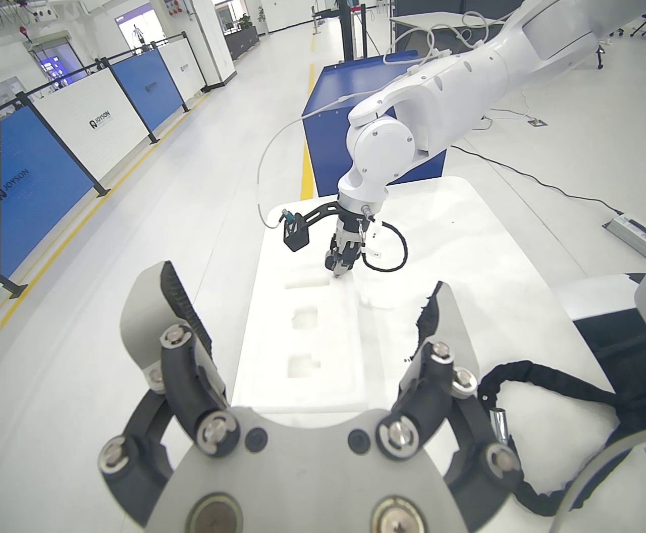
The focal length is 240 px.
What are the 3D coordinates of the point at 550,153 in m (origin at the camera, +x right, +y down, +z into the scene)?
(1.772, -0.861, 1.631)

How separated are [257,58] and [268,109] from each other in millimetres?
3557

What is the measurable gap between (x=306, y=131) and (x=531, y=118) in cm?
251.9

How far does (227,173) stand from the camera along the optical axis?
7.831 feet

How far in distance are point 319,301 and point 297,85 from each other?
4.57 meters

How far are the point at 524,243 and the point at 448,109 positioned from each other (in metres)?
1.36

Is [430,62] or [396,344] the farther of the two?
[396,344]

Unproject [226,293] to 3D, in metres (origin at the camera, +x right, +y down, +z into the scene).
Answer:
(-0.484, 0.132, 1.414)

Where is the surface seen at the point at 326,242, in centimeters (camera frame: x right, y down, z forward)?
(4.6, -7.5, 62.7)

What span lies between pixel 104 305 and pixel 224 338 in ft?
3.26

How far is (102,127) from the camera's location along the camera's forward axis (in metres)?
2.81

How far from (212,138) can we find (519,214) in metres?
3.43

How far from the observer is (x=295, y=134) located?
264.9 cm

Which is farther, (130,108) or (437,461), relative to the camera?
(130,108)

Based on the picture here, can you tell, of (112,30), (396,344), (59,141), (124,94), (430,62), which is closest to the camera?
(430,62)

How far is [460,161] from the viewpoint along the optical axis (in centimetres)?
178.9

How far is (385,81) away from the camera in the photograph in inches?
30.50

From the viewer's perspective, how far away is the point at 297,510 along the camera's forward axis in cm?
4.7

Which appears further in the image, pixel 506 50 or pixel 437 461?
pixel 437 461

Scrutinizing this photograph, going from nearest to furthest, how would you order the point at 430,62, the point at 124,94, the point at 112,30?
1. the point at 430,62
2. the point at 124,94
3. the point at 112,30

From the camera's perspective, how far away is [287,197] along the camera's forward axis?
6.288 feet

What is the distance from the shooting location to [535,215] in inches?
52.02

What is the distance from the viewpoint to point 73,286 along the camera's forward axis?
1.75 m
